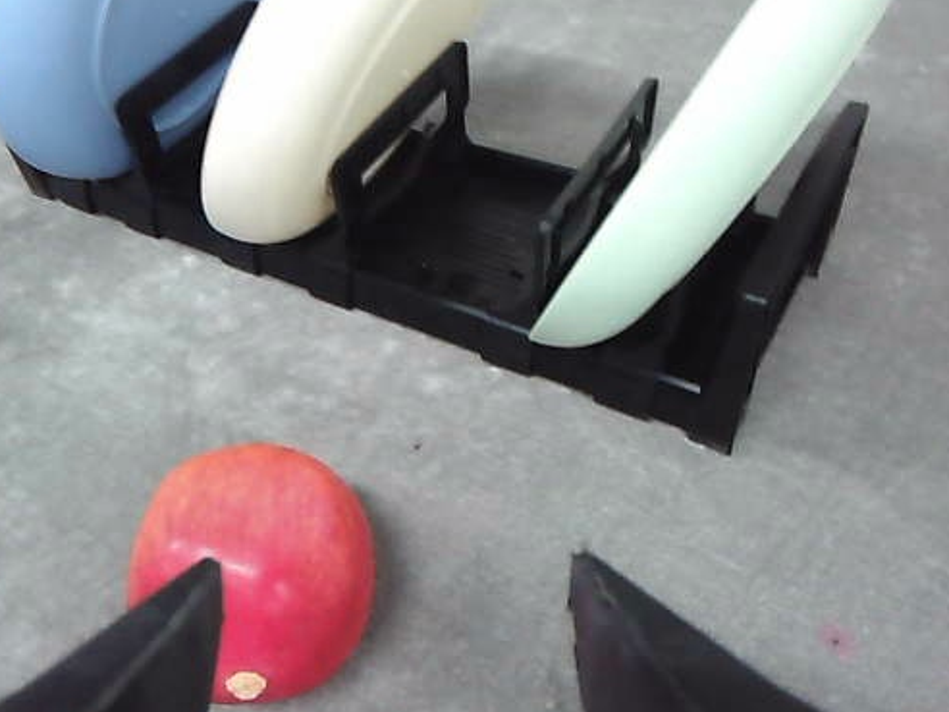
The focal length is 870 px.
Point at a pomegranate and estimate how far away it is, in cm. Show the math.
Pixel: (265, 554)
Opposite edges: (172, 469), (343, 663)
Apparent size = √((343 - 172)² + (663 - 469)²) = 259 px
Physical size ≈ 8.0 cm
Depth = focal length · physical size / apparent size = 870 · 8.0 / 259 = 26.9 cm
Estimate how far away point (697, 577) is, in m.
0.297
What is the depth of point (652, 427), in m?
0.339
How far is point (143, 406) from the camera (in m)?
0.382
